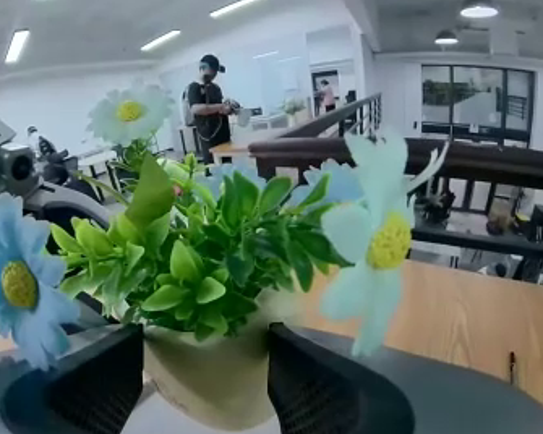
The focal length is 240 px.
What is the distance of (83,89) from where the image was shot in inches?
166.37

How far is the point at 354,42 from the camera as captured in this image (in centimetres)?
397.0

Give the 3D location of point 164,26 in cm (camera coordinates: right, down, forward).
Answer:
(-239.3, -473.7, 468.7)

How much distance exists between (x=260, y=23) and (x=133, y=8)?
273.6cm

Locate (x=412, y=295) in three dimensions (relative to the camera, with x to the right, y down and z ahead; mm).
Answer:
(299, 162, 497)

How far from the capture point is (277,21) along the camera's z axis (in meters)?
4.27

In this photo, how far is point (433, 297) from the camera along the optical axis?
484 mm

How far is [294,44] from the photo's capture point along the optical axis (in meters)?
4.41

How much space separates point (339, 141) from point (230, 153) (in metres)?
1.58

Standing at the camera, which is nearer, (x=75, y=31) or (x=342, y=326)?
(x=342, y=326)

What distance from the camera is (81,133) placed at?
4437 millimetres

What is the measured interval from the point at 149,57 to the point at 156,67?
0.33m

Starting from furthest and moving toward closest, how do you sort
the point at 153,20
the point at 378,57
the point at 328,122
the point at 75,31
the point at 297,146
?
1. the point at 378,57
2. the point at 153,20
3. the point at 75,31
4. the point at 328,122
5. the point at 297,146

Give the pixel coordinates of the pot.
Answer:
[206,378]

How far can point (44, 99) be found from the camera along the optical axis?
350.7 centimetres

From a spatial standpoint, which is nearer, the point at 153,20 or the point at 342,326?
the point at 342,326

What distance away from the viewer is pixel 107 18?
11.766ft

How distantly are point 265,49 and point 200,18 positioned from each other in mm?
1847
